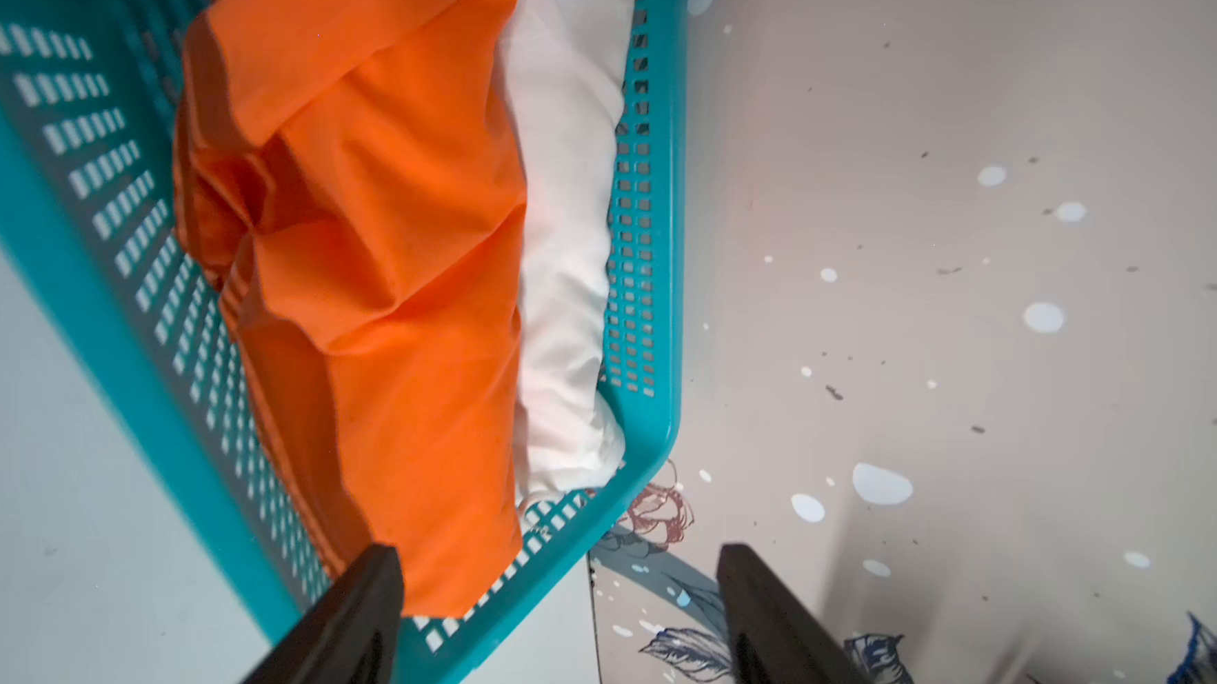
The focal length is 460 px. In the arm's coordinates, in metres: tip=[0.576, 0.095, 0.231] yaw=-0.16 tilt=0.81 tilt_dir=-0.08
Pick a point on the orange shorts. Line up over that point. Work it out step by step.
Orange shorts: at (374, 218)
Where the gripper would land: (318, 341)
Offset right in the picture ≈ 0.023 m
Offset up in the picture ≈ 0.043 m
Picture right, in the arm's axes = (cos(yaw), sin(yaw)) = (cos(-0.16), sin(-0.16)) = (0.987, -0.159)
Picture up, in the arm's axes = (-sin(yaw), cos(yaw)) = (0.159, 0.987)
Move = offset right × picture right + offset up × picture up = 0.023 × (0.987, -0.159) + 0.043 × (0.159, 0.987) = (0.030, 0.039) m
Target = tip + move = (0.576, 0.095) + (0.030, 0.039) = (0.606, 0.134) m
Length of the move = √(0.030² + 0.039²) = 0.049 m
Lined up already (within 0.02 m)? 0.049 ≥ 0.02, so no
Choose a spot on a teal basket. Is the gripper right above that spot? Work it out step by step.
Teal basket: at (665, 184)
Where the gripper would land: (318, 341)
Offset right in the picture ≈ 0.187 m
Offset up in the picture ≈ 0.035 m
Picture right, in the arm's axes = (cos(yaw), sin(yaw)) = (cos(-0.16), sin(-0.16)) = (0.987, -0.159)
Picture up, in the arm's axes = (-sin(yaw), cos(yaw)) = (0.159, 0.987)
Move = offset right × picture right + offset up × picture up = 0.187 × (0.987, -0.159) + 0.035 × (0.159, 0.987) = (0.190, 0.005) m
Target = tip + move = (0.576, 0.095) + (0.190, 0.005) = (0.766, 0.100) m
Length of the move = √(0.190² + 0.005²) = 0.190 m
Lined up (within 0.02 m)? 0.190 ≥ 0.02, so no
